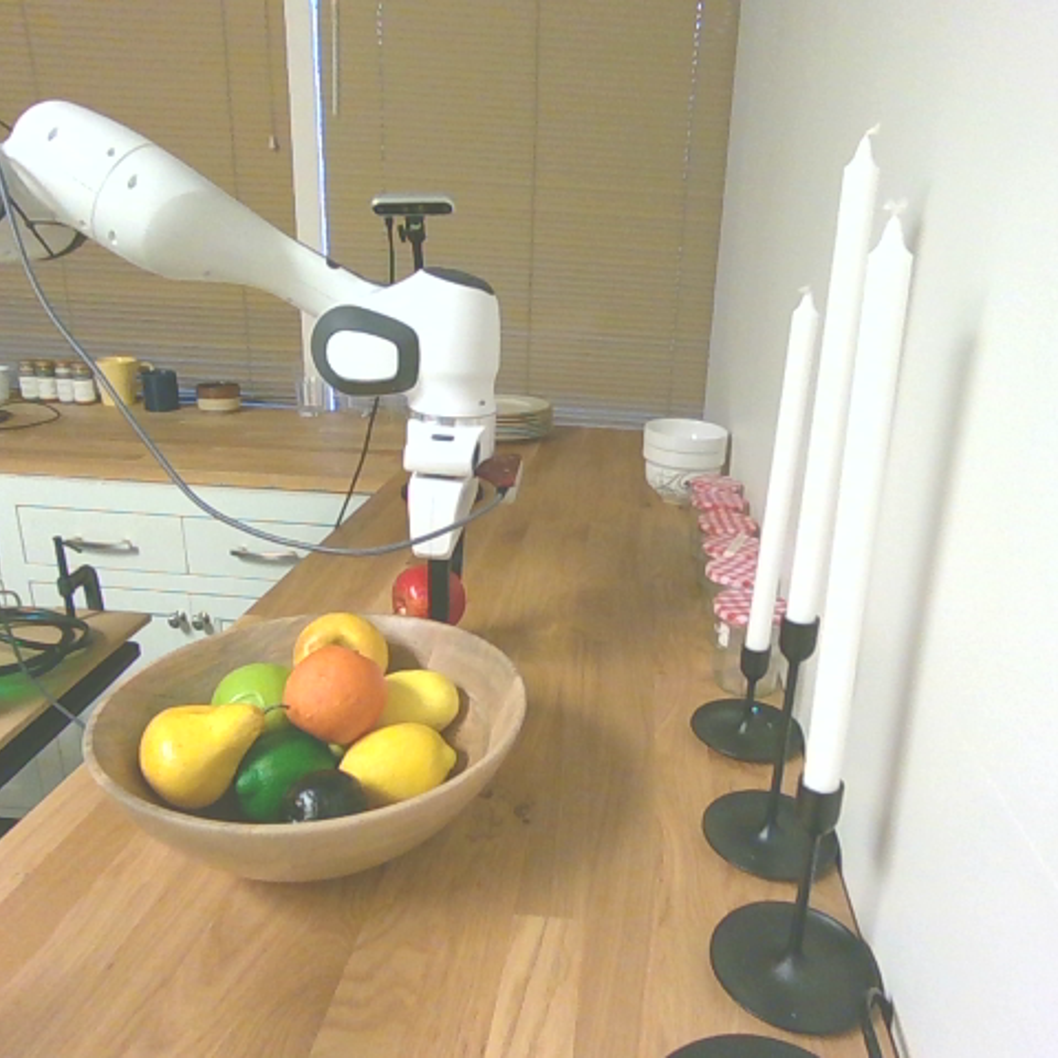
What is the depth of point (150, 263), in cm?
80.6
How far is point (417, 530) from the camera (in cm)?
79.8
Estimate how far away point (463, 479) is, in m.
0.804
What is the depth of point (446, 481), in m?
0.796
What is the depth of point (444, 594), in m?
0.879
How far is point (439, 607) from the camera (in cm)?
88.8
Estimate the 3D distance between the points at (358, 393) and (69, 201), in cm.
30.1
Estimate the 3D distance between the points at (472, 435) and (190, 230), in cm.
31.9
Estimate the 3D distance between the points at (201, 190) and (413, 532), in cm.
37.1
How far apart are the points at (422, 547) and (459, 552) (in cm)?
14.3
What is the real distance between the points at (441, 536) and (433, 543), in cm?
1.1
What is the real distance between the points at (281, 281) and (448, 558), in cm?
34.0
